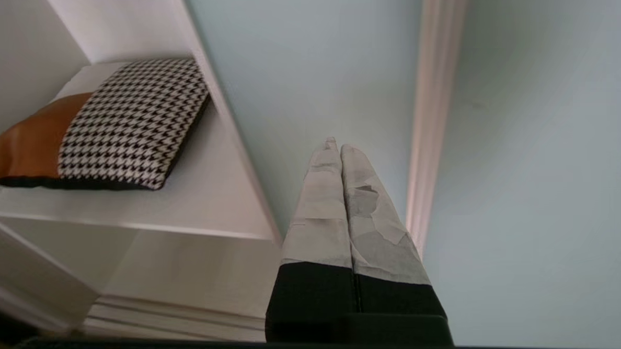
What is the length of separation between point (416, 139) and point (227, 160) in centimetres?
51.6

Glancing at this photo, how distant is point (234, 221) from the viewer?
60.3 centimetres

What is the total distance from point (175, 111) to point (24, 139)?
0.972ft

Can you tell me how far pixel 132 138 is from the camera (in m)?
0.627

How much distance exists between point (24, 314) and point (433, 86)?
1.166m

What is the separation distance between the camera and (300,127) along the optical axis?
0.294 meters

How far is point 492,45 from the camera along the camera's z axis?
0.597ft

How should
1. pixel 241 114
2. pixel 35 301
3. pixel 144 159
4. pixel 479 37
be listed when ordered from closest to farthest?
pixel 479 37
pixel 241 114
pixel 144 159
pixel 35 301

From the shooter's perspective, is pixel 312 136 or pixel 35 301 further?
pixel 35 301

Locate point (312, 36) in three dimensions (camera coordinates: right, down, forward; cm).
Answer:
(0.2, -9.3, 22.6)

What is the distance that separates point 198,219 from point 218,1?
0.466 m

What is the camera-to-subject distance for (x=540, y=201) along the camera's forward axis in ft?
0.895

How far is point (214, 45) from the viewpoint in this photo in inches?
9.77

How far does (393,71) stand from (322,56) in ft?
0.167

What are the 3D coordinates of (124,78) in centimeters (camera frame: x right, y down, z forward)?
(-42.0, -21.8, 75.3)

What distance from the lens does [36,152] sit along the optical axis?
2.133ft

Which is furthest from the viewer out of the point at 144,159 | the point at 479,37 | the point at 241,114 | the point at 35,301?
the point at 35,301

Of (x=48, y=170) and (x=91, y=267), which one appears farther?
(x=91, y=267)

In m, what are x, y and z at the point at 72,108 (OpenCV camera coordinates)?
(-0.493, -0.137, 0.689)

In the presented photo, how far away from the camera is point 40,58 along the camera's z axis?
2.652ft

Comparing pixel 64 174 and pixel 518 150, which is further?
pixel 64 174

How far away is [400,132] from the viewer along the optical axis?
27.5 centimetres

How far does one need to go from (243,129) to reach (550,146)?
9.46 inches
